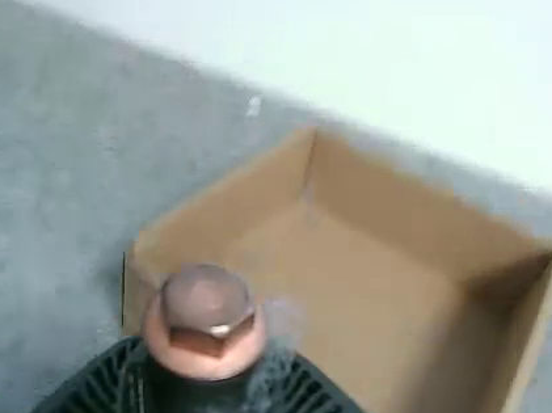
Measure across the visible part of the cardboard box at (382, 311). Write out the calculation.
True span ≈ 15.3 cm
Endpoints: (187, 203), (524, 390)
Apparent span = sqrt((524 - 187)^2 + (390 - 203)^2) = 385 px
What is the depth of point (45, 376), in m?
0.245
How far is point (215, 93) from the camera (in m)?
0.467
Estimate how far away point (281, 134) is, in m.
0.435
